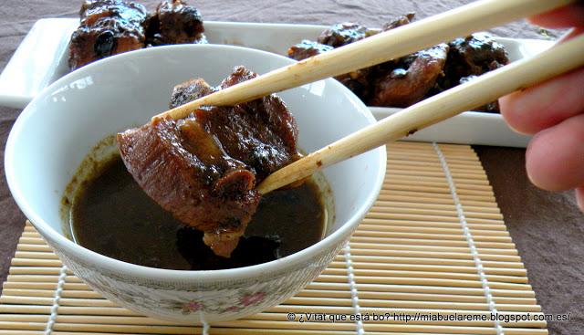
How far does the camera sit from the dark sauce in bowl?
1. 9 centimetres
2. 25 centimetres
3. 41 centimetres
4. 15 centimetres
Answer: 2. 25 centimetres
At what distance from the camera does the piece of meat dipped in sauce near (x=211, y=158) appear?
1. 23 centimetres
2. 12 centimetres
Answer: 1. 23 centimetres
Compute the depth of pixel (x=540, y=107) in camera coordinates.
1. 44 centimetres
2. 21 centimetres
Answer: 2. 21 centimetres
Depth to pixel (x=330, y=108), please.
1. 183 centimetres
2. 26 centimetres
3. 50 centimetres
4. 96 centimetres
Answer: 2. 26 centimetres
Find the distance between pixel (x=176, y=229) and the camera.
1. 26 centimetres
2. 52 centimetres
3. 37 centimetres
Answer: 1. 26 centimetres
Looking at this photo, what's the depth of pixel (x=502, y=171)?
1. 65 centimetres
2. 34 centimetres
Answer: 2. 34 centimetres
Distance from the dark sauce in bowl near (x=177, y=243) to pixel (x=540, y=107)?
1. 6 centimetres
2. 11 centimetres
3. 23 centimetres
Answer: 2. 11 centimetres
